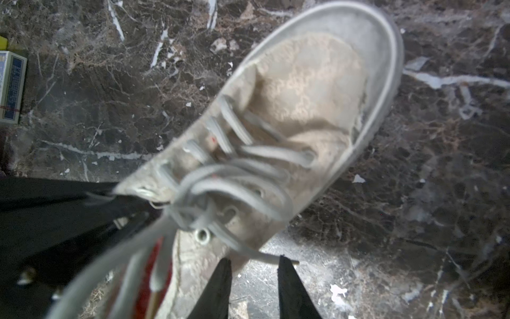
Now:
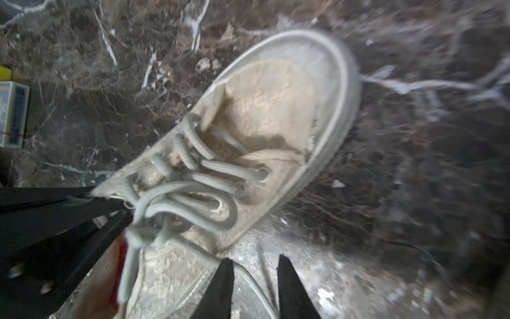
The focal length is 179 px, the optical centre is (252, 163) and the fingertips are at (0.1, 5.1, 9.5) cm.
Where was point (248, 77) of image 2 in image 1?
[283, 55]
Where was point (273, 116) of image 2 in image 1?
[310, 97]
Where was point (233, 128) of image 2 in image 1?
[264, 113]
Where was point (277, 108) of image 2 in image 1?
[315, 88]
